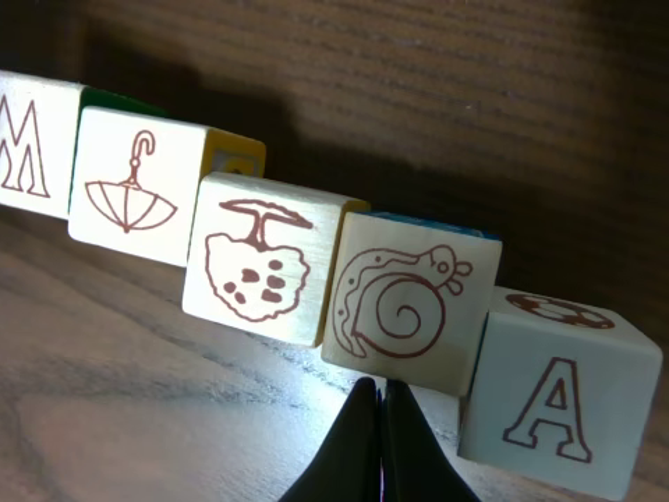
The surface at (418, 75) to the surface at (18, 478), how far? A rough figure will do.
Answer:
18 cm
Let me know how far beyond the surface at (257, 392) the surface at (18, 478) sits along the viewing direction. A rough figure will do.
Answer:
3 cm
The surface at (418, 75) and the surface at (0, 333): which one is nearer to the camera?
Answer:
the surface at (418, 75)
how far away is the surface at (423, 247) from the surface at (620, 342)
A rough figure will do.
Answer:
4 cm
